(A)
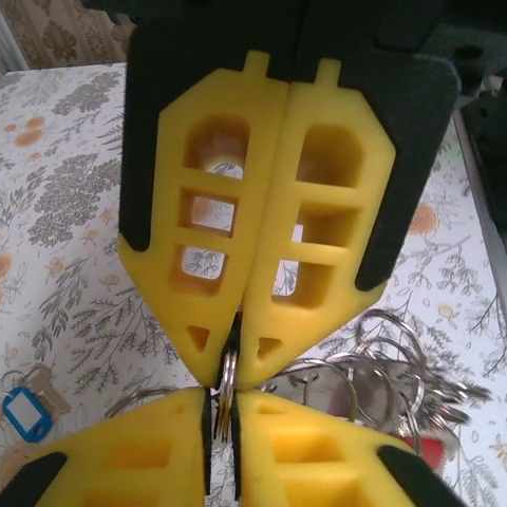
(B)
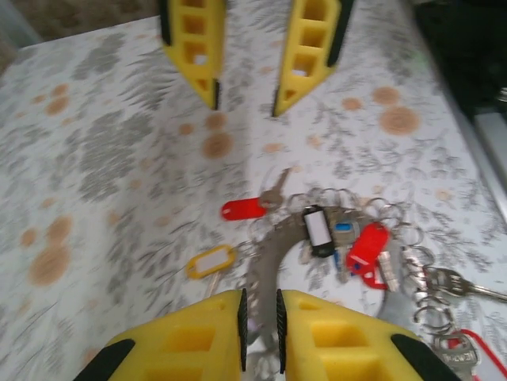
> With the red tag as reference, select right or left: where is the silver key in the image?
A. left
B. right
B
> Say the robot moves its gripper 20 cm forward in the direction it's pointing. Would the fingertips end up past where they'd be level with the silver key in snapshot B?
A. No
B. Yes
B
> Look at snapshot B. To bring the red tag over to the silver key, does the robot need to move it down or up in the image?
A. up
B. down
B
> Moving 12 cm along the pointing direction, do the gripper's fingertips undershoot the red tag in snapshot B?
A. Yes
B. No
A
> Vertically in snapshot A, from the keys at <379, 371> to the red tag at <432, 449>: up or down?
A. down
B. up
A
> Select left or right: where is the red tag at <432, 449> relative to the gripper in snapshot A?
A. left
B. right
B
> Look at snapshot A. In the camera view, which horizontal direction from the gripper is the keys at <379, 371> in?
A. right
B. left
A
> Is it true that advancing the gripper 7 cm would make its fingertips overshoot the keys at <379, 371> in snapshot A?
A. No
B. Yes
A
